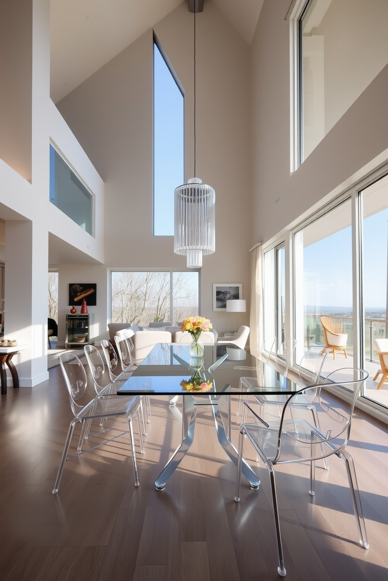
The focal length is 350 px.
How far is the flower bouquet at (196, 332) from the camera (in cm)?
308.4
